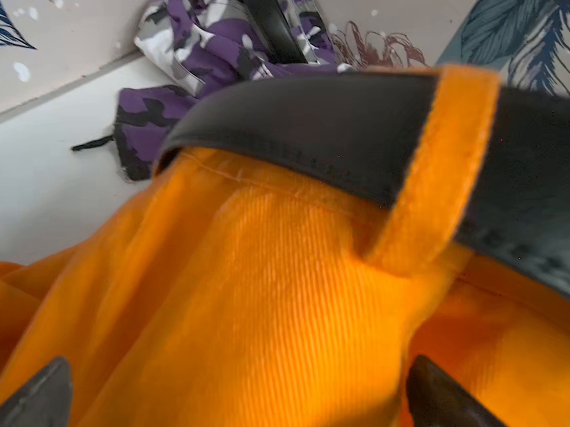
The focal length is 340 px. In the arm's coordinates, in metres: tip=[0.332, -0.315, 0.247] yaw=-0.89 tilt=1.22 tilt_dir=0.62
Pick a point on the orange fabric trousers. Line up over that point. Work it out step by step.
Orange fabric trousers: at (238, 318)
Spot straight below the gripper: (238, 369)
Offset right in the image ≈ -0.003 m
Offset up in the image ≈ 0.006 m
Image right, in the arm's axes = (cos(yaw), sin(yaw)) = (cos(-0.89), sin(-0.89)) = (0.629, -0.777)
Image up, in the arm's axes = (-sin(yaw), cos(yaw)) = (0.777, 0.629)
Move = offset right × image right + offset up × image up = -0.003 × (0.629, -0.777) + 0.006 × (0.777, 0.629) = (0.003, 0.006) m
New position = tip + move = (0.332, -0.315) + (0.003, 0.006) = (0.335, -0.309) m
Length of the move = √(0.003² + 0.006²) = 0.007 m
Lined up already (within 0.02 m)? 0.007 < 0.02, so yes
